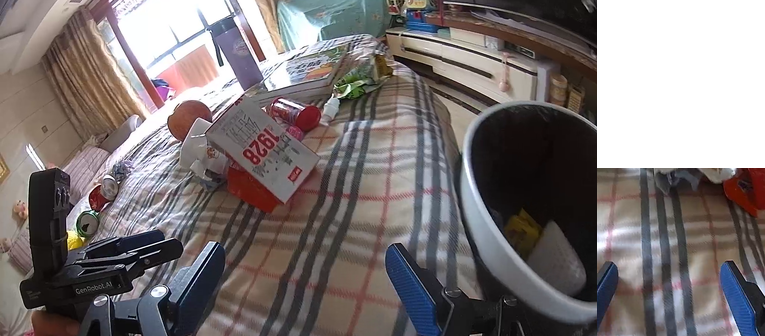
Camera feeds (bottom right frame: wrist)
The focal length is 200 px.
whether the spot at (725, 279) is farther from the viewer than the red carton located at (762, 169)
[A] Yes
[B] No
B
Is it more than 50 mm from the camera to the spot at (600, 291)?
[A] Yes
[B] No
A
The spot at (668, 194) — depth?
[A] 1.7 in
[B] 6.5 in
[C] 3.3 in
B
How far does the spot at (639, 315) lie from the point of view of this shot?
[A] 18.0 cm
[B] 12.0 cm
B
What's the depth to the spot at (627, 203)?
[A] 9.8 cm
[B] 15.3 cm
B
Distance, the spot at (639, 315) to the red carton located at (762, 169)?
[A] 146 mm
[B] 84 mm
A
